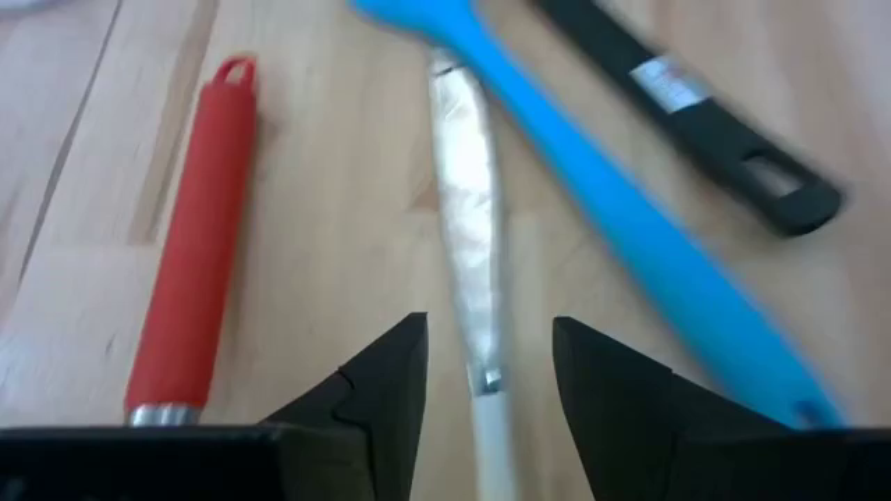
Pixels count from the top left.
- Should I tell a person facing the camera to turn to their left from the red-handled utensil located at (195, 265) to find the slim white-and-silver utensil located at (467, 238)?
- yes
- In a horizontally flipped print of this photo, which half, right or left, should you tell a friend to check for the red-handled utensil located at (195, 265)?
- right
